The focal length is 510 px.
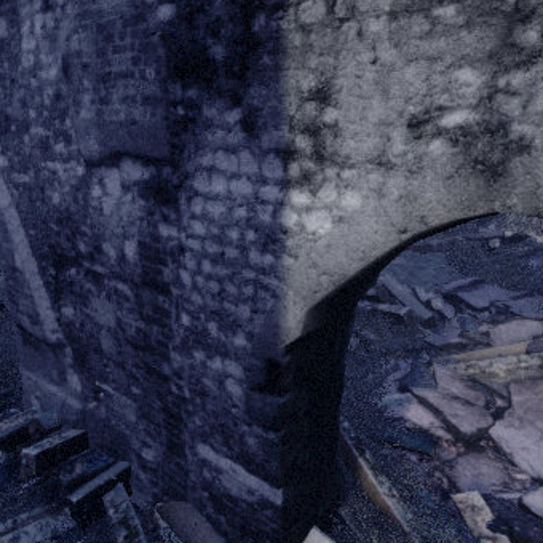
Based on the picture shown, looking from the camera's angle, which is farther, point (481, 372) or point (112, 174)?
point (481, 372)

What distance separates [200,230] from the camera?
2.94 meters

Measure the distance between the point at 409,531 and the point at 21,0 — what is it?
4667 mm

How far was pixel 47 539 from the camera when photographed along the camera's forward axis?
3.91m

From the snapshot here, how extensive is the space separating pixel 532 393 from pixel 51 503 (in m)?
4.72

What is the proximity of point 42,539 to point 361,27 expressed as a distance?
4121mm

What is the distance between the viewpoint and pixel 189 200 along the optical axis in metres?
2.94

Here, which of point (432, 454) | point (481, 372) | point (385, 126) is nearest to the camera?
point (385, 126)

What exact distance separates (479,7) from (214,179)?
4.91ft

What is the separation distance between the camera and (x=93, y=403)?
4455 mm

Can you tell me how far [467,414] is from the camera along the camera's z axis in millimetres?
5313

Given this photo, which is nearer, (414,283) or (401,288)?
(401,288)

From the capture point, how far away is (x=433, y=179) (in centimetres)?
204

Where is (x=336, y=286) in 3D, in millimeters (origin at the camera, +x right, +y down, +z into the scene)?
(303, 65, 2482)

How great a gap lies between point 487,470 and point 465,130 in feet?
13.0

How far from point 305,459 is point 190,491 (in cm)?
104

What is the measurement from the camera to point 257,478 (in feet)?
10.7

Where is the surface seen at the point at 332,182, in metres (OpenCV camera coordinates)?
(0.28, -0.41, 2.36)

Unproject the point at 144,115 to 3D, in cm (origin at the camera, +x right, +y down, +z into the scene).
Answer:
(-76, -93, 295)

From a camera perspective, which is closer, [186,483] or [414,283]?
[186,483]

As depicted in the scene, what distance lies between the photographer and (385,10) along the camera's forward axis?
1.97 m

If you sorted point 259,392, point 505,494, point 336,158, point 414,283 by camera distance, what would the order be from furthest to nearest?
1. point 414,283
2. point 505,494
3. point 259,392
4. point 336,158

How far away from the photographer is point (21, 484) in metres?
4.42
